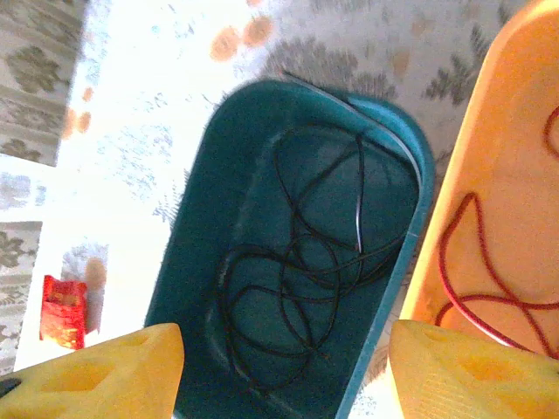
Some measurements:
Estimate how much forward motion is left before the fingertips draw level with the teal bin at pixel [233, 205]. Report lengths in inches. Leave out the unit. 7.8
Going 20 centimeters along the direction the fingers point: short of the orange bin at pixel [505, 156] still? No.
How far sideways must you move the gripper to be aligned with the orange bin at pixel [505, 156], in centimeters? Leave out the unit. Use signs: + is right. 13.5
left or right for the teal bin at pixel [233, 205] left
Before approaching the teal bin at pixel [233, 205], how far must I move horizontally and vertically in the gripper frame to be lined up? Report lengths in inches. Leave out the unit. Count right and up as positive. -1.6, -1.9
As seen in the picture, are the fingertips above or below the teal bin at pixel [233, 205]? Below.
